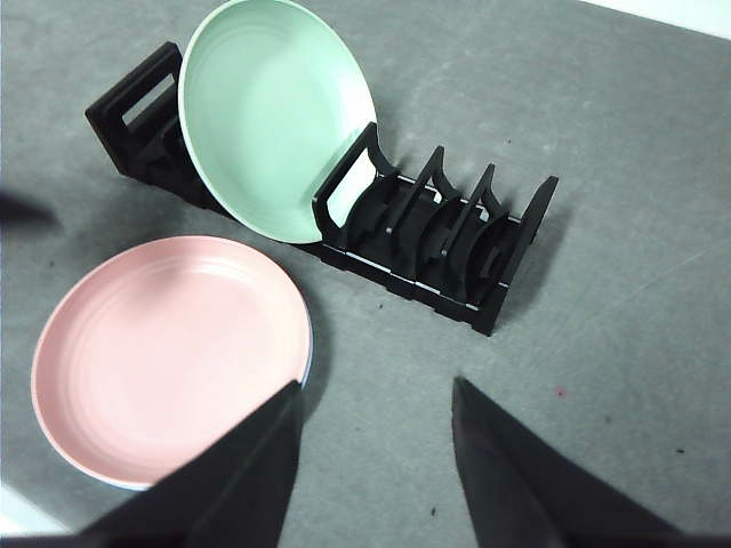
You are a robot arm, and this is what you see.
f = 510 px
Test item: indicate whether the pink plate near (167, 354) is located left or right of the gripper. Going by the photo, left.
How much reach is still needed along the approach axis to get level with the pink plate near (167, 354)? 260 millimeters or so.
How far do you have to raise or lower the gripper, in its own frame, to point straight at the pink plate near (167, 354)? Shift 140 millimeters down.
